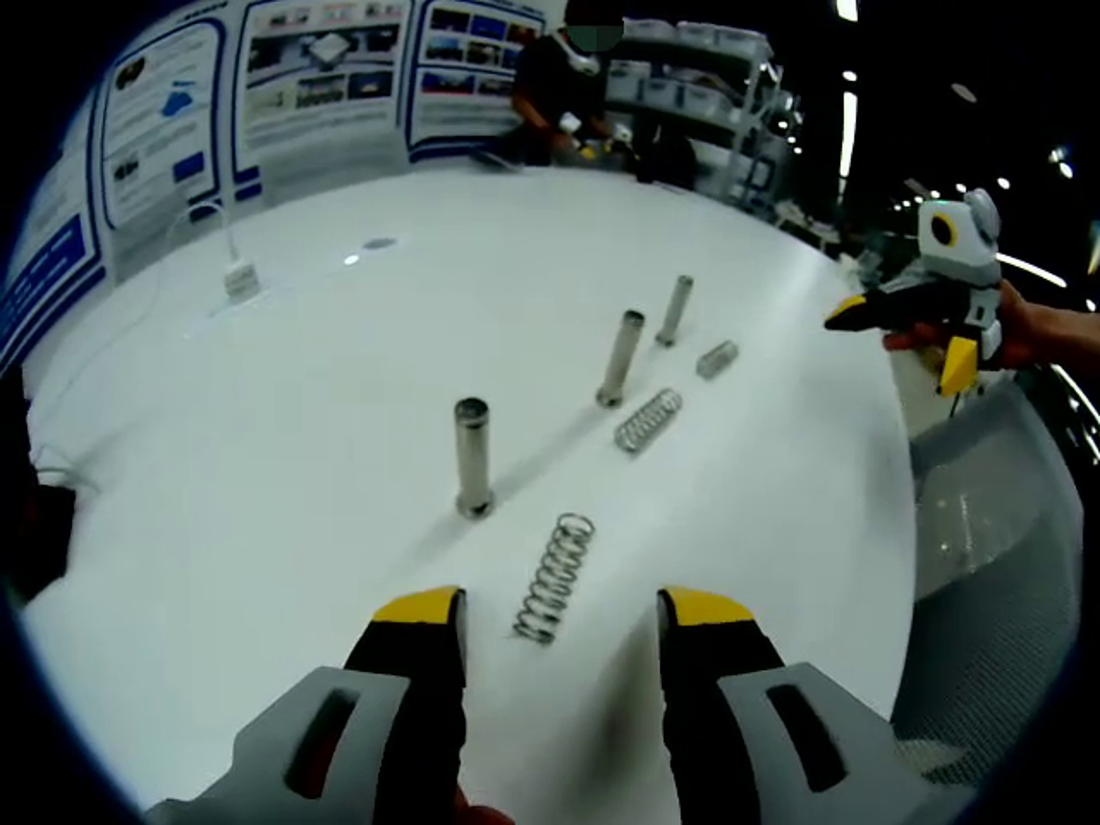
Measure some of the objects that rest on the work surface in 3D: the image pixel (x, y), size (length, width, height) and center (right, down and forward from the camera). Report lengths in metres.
metal pin: [475, 499], [0.014, 0.010, 0.059], [-0.028, 0.021, 0.132] m

